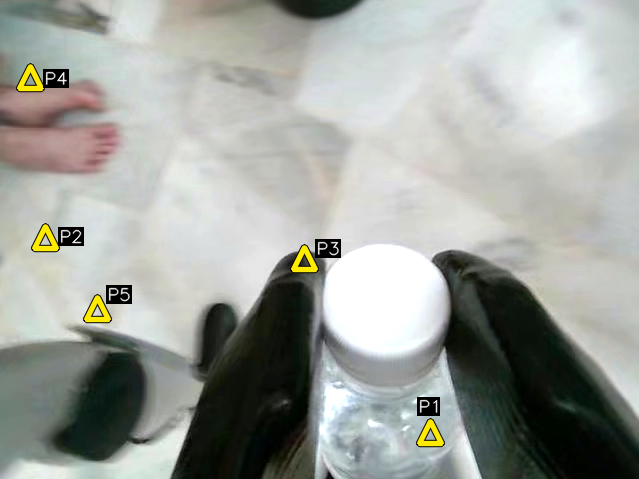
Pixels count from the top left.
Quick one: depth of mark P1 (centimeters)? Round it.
approx. 11cm
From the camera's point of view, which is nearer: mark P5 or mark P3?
mark P3
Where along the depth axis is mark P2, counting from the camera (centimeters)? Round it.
approx. 82cm
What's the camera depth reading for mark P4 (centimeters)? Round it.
approx. 87cm
